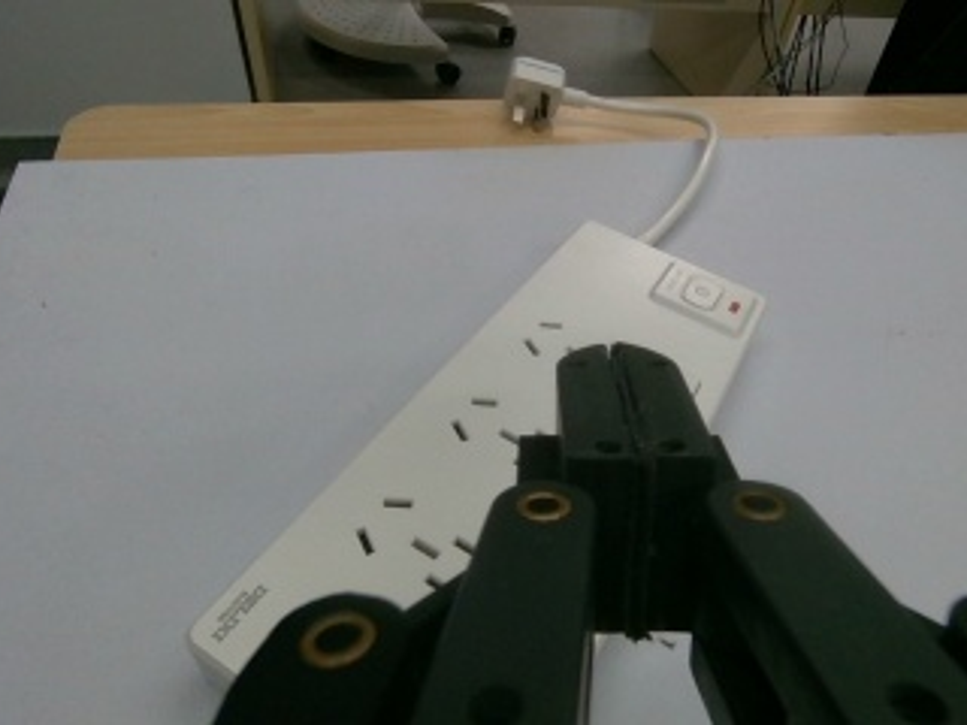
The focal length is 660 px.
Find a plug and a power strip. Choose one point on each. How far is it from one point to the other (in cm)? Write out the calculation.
Plug: pixel (536, 80), depth ≈ 40.8 cm
Power strip: pixel (382, 539), depth ≈ 17.6 cm
Difference in the image plane ≈ 22.7 cm
Depth difference = 40.8 − 17.6 = 23.2 cm
Straight-line distance = √(difference in the image plane² + depth difference²) = √(22.7² + 23.2²) = 32.5 cm
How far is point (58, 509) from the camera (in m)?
0.193
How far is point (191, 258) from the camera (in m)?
0.272
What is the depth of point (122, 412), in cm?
21.9
